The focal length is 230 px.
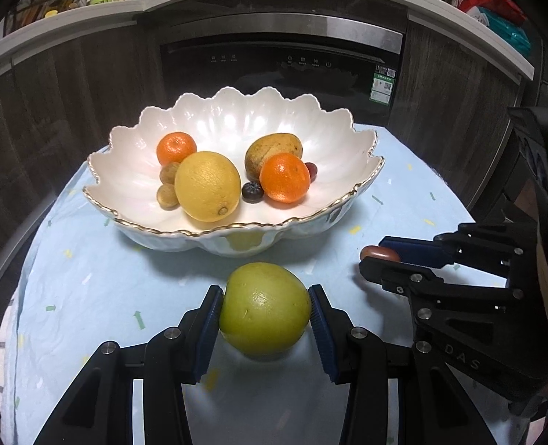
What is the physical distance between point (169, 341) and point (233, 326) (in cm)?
3.1

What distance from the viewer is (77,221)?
7.14 inches

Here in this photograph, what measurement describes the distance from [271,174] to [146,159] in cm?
15.6

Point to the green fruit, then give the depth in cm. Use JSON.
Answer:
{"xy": [266, 310], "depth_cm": 8.9}

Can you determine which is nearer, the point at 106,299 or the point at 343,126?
the point at 106,299

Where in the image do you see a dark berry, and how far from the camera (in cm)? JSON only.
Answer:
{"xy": [252, 192], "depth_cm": 20.2}

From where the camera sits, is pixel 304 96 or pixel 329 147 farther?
pixel 304 96

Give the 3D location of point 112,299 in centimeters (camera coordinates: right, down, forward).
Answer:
(-12.5, 5.8, 13.5)

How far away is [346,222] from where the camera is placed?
0.206 m

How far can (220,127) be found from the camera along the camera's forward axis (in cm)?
29.0

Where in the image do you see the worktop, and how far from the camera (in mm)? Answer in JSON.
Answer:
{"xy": [84, 277], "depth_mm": 141}

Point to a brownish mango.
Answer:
(273,151)

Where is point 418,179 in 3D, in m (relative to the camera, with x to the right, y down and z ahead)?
(0.204, -0.062, 0.266)

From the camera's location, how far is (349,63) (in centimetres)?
36.2

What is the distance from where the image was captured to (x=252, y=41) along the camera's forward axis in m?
0.381

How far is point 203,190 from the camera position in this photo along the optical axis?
0.508ft

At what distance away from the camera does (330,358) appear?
70 mm

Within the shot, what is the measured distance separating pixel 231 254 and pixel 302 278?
60 mm

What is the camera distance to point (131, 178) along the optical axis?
20.0cm

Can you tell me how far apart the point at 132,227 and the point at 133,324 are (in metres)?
0.078

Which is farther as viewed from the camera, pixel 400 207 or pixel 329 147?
pixel 329 147

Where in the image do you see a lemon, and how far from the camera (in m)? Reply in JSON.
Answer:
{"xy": [208, 186], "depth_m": 0.155}
